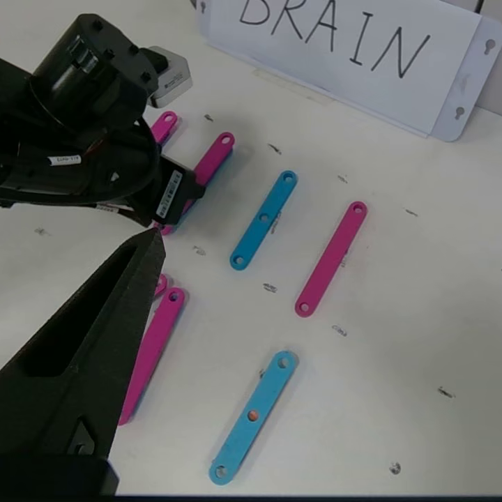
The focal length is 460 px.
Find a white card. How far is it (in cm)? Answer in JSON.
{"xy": [394, 81], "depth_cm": 46.8}
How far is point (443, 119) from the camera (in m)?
0.465
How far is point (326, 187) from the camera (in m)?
0.470
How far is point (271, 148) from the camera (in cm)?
49.3
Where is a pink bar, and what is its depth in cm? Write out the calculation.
Pixel: (351, 224)
Endpoints: (300, 316), (362, 203)
Apparent span = sqrt((362 - 300)**2 + (316 - 203)**2) = 129 px
Actual span ~ 12.9 cm
Distance = focal length * actual span / apparent span = 460 * 12.9 / 129 = 46.0 cm
